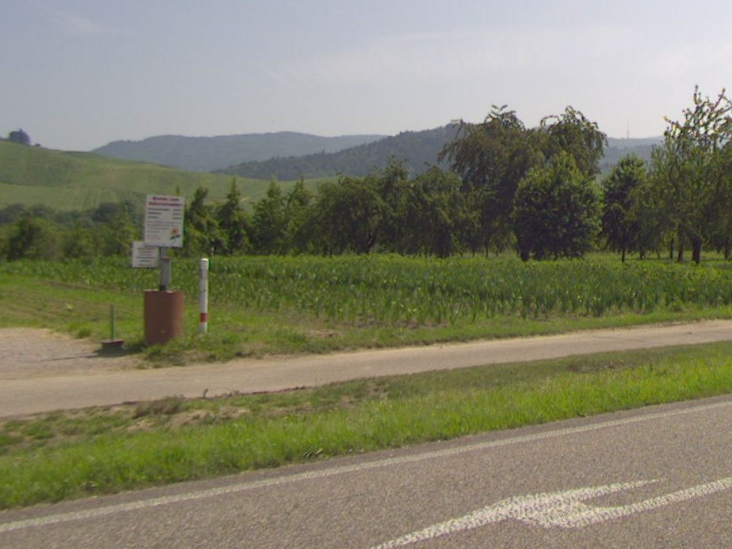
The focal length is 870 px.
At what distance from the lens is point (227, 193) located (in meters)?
75.4

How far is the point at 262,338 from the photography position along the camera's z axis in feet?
50.3

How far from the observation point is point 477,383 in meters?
11.1

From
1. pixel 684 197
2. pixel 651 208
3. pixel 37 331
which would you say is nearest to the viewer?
pixel 37 331

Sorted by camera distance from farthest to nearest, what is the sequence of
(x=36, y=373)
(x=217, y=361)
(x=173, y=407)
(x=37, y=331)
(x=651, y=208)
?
(x=651, y=208)
(x=37, y=331)
(x=217, y=361)
(x=36, y=373)
(x=173, y=407)

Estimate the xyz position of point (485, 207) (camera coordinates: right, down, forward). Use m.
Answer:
(7.40, -3.97, 53.15)

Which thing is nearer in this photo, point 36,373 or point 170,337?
point 36,373

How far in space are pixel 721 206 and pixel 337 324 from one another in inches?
1083

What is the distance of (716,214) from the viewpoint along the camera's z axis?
3828 centimetres

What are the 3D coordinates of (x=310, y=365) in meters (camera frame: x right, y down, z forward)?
(-0.79, 1.33, 13.64)

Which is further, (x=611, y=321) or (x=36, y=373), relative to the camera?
(x=611, y=321)

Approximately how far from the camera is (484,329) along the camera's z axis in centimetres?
1698

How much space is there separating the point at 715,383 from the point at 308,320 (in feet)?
33.9

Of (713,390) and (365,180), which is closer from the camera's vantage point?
(713,390)

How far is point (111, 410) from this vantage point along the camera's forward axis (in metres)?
10.0

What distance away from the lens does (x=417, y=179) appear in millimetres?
53302

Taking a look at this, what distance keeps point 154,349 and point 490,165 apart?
150 feet

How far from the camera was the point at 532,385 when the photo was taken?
10.2m

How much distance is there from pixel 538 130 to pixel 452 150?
6.84 metres

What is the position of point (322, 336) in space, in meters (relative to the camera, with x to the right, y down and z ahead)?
(-0.69, 1.04, 15.52)

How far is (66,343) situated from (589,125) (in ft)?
164

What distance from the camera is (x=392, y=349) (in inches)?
606

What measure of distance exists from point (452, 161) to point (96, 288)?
35995 mm
